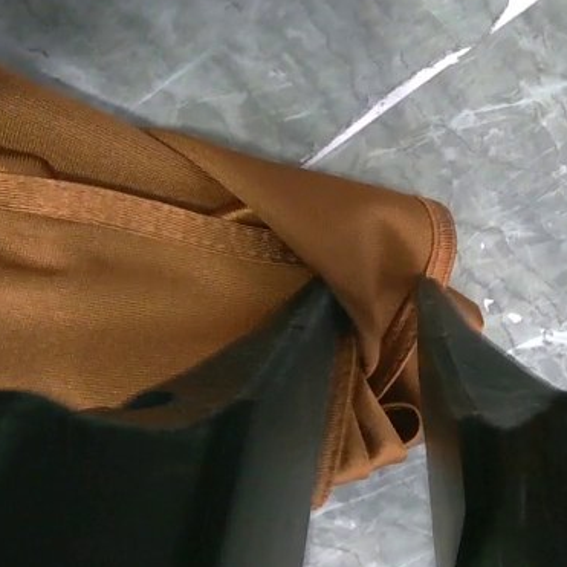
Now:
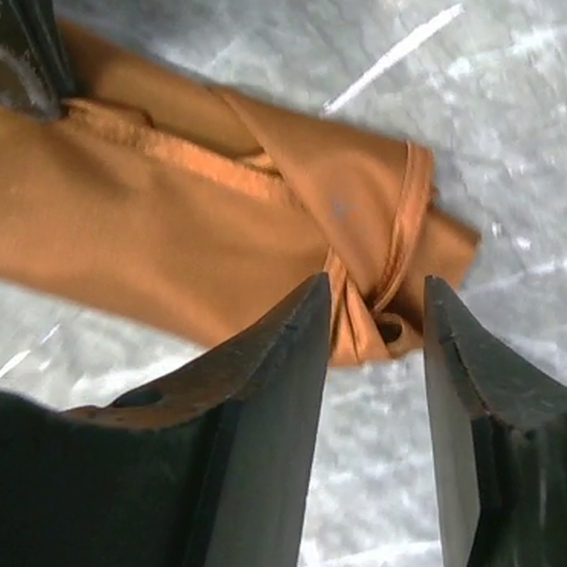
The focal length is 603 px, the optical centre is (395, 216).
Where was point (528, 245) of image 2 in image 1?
[519, 319]
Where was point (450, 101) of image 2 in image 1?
[450, 158]
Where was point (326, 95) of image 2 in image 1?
[304, 147]
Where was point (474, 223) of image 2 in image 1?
[468, 298]
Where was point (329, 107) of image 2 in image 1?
[308, 162]
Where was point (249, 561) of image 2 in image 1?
on the gripper
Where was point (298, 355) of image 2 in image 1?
on the gripper
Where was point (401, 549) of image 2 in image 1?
out of view
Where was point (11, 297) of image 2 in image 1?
out of view
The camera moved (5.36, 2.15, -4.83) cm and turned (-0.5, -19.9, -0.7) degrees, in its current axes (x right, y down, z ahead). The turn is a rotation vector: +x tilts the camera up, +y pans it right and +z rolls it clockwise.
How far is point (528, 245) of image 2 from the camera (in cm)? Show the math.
Match in image 1: (519, 319)
Lens distortion: small
Corrected for the turn = (519, 319) rotated by (0.5, 19.9, 0.7) degrees = (763, 332)
Disparity in x = 763 - 528 = 235 px
Pixels from centre = 763 - 395 = 368 px
Depth = (focal length * move right - pixels from centre * move ahead) / disparity = (603 * 5.36 - 368 * (-4.83)) / 235 = (3232.08 - (-1777.44)) / 235 = 5009.52 / 235 = 21.3 cm
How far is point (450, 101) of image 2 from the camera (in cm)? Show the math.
Match in image 1: (450, 158)
Lens distortion: small
Corrected for the turn = (450, 158) rotated by (0.5, 19.9, 0.7) degrees = (679, 149)
Disparity in x = 679 - 450 = 229 px
Pixels from centre = 679 - 395 = 284 px
Depth = (focal length * move right - pixels from centre * move ahead) / disparity = (603 * 5.36 - 284 * (-4.83)) / 229 = (3232.08 - (-1371.72)) / 229 = 4603.8 / 229 = 20.1 cm
